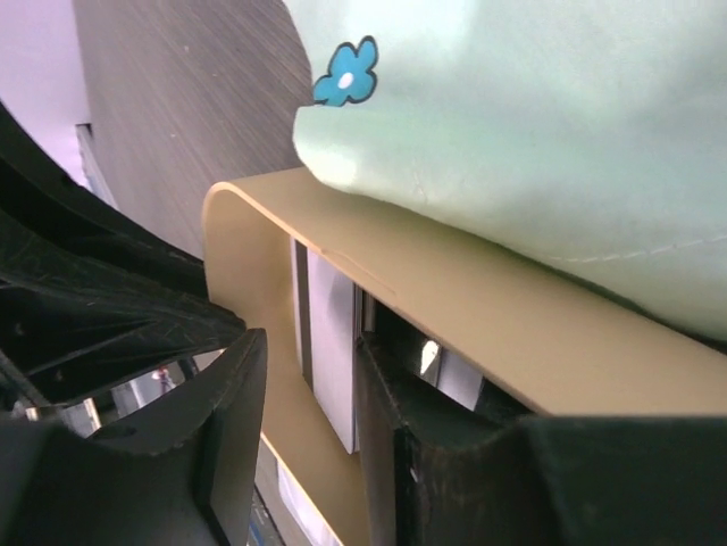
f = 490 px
The photo places the grey card @ (333, 330) at a depth of 16.3 cm.
Judging by eye, point (415, 422) is 7.7 cm from the camera.
The 3D distance between point (415, 422) and the grey card @ (333, 330) comes to 8.8 cm.
The photo places point (653, 253) at a depth of 9.5 cm.
From the viewpoint of this photo, point (620, 225) is 9.7 cm away.
The depth of point (290, 415) is 19.1 cm.
For point (105, 360) versus point (180, 425), the deeper object is point (105, 360).
Point (106, 336) sits 16.6 cm from the camera.
